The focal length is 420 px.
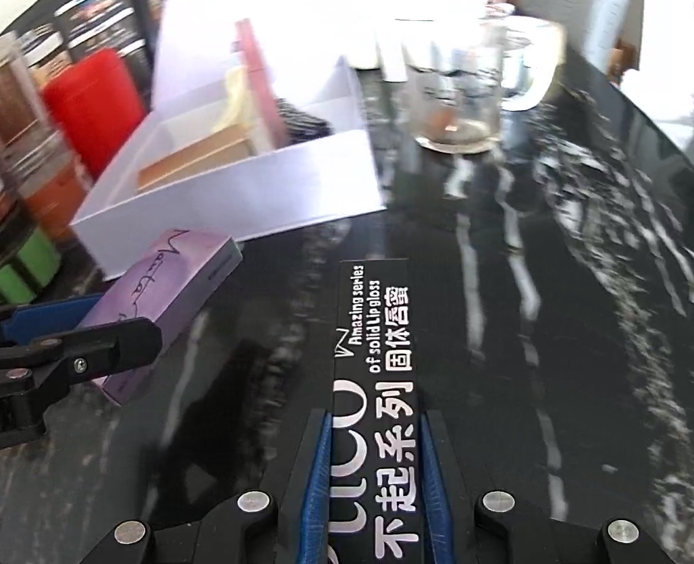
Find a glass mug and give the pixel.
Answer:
(459, 80)

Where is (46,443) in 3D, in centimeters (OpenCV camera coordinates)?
(-19.4, 9.7, 19.9)

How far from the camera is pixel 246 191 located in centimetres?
25.6

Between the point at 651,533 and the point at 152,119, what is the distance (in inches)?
20.56

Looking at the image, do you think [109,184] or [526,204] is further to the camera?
[109,184]

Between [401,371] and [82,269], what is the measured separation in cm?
32.7

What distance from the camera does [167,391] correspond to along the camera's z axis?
20.8cm

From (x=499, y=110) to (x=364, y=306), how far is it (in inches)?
8.80

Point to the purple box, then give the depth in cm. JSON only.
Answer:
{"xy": [161, 290], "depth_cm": 16.8}

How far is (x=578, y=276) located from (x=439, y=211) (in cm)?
9.8

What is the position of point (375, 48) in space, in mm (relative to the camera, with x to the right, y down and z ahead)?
(30, -291, 458)

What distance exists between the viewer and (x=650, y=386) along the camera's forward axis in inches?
5.81

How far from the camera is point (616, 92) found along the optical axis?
0.35 m

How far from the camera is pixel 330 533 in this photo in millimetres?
91

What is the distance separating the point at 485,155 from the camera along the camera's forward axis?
0.974ft

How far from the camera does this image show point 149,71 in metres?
0.44

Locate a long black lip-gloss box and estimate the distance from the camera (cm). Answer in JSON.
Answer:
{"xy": [379, 391], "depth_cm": 11.9}

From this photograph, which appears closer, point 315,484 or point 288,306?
point 315,484

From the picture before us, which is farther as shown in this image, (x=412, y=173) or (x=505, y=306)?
(x=412, y=173)

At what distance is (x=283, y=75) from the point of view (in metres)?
0.40
